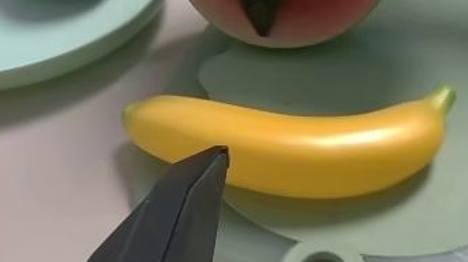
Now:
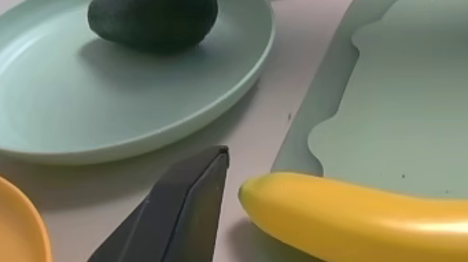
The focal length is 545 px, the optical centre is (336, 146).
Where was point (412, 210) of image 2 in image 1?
[273, 121]
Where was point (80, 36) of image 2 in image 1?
out of view
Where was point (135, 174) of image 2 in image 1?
[25, 102]
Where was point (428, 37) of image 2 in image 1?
out of view
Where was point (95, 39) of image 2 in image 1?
out of view
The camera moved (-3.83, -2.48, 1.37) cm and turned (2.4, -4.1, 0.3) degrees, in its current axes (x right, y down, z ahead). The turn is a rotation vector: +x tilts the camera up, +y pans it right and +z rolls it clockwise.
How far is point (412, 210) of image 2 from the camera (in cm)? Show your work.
Match in image 1: (273, 121)
Lens distortion: small
Without the rotation = (273, 121) rotated by (-2.4, 4.1, -0.3) degrees = (312, 144)
Disparity in x = 312 − 412 = -100 px
Pixels from centre = 312 − 336 = -24 px
Depth = (focal length × move right − pixels from centre × move ahead) ÷ disparity = (545 × (-3.83) − (-24) × 1.37) ÷ (-100) = (-2087.35 − (-32.88)) ÷ (-100) = -2054.47 ÷ (-100) = 20.5 cm
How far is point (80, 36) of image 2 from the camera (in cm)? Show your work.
Match in image 1: out of view, so can't triangulate
Depth by eye ≈ 36.5 cm
